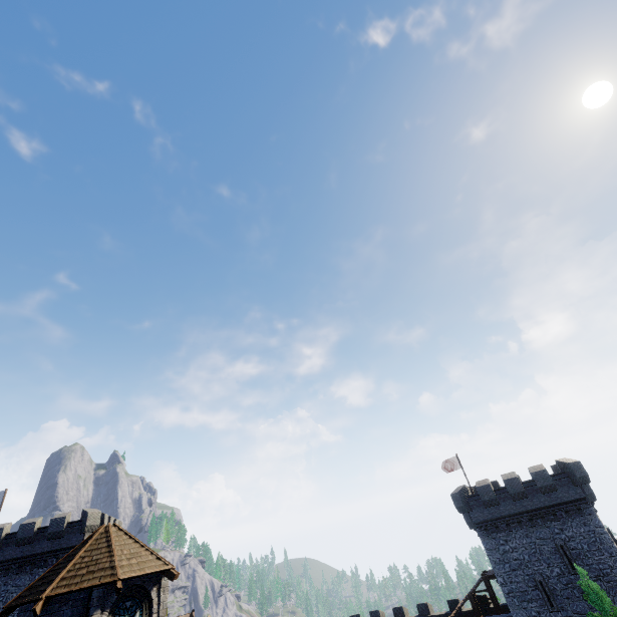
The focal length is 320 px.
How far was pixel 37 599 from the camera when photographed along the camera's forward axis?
11.7m

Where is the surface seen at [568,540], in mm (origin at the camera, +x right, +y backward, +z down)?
(22357, -27191, 20171)

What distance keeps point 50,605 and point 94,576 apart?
1.47 meters

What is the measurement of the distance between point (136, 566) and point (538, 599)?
32741 mm

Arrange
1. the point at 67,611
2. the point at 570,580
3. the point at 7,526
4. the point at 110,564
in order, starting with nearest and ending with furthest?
1. the point at 67,611
2. the point at 110,564
3. the point at 570,580
4. the point at 7,526

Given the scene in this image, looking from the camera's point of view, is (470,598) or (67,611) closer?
(67,611)

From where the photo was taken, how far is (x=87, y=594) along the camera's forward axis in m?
12.1

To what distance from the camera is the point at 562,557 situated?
1060 inches

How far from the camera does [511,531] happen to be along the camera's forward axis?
29187mm

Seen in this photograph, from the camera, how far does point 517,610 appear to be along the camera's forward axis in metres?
27.0

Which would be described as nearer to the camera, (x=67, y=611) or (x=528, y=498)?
(x=67, y=611)

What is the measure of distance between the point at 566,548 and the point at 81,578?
35548 millimetres

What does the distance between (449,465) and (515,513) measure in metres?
10.1

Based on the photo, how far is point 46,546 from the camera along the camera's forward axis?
102ft

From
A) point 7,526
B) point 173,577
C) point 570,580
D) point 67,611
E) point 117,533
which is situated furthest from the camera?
point 7,526

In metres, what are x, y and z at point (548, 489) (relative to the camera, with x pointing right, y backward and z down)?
(21.65, -28.60, 16.55)

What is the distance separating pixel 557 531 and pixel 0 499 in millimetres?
54560

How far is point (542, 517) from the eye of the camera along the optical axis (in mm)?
28496

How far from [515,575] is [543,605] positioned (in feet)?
7.86

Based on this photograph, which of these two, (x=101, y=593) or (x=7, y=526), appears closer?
(x=101, y=593)

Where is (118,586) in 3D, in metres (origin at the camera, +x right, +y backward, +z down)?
(-7.23, -12.15, 10.72)

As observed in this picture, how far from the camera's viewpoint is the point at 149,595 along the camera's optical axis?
1369cm

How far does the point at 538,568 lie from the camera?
2740cm
